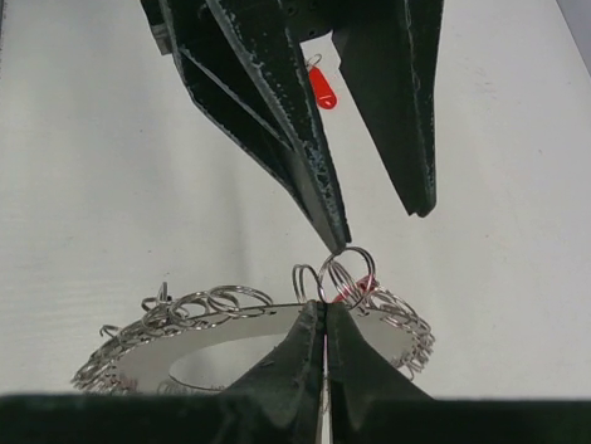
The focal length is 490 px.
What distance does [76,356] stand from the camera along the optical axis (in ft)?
0.924

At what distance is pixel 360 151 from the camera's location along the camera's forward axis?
0.437m

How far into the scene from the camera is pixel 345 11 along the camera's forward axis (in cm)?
16.3

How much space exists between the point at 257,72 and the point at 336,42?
0.063 metres

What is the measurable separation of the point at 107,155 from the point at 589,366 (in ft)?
1.469

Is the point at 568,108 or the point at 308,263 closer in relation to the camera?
the point at 308,263

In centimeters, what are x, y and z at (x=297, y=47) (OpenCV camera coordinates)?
(0.1, -4.4, 12.7)

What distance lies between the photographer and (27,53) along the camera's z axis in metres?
0.357

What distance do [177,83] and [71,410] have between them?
15.24 inches

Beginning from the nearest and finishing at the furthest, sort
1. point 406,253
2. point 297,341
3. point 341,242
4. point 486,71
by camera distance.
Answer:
point 297,341 → point 341,242 → point 406,253 → point 486,71

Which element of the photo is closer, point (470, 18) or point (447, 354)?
point (447, 354)

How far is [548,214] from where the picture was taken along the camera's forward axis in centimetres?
50.2

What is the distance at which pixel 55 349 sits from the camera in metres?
0.280

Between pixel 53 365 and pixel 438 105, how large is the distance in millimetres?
420

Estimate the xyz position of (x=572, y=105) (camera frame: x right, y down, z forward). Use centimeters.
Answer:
(36.1, -15.2, 61.9)

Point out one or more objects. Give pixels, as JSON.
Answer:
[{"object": "red key", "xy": [323, 89]}]

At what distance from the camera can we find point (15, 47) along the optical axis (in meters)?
0.356

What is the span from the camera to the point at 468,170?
48.4 centimetres
